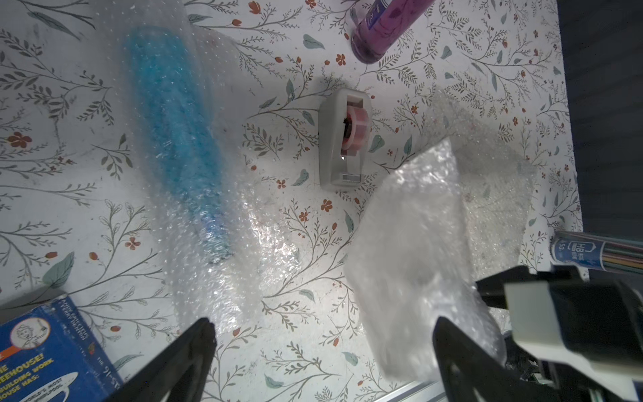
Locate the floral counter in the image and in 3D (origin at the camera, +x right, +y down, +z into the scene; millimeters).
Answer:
[63,181], at (-249, -18, 216)

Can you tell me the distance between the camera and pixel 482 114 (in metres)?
0.428

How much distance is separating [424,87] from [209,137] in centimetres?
35.0

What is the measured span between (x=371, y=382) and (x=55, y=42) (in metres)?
0.520

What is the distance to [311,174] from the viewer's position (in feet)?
1.002

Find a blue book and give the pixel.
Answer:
(45, 351)

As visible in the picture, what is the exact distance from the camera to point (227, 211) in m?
0.219

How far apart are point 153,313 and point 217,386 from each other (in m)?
0.106

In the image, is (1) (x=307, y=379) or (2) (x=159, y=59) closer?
(2) (x=159, y=59)

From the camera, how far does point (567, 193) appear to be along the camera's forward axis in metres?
0.517

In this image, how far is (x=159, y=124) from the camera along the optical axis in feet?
0.646

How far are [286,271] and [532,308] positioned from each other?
0.234 meters

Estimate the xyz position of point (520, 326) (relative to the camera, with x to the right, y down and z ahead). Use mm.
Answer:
(99, 58, 112)

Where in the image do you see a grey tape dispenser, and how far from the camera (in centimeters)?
(342, 139), 27.9 centimeters

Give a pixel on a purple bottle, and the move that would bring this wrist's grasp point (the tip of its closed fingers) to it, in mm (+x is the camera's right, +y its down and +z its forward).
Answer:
(379, 31), offset (74, -253, 192)

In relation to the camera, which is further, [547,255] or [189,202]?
[547,255]

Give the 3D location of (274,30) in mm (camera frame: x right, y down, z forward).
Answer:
(-62, -208, 293)

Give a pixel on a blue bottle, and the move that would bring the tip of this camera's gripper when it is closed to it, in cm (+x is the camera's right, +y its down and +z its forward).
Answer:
(177, 139), offset (-12.9, -10.2, 10.7)

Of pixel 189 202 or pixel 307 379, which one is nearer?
pixel 189 202

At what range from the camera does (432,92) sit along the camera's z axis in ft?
1.268

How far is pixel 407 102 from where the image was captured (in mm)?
368

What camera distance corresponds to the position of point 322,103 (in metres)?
0.303
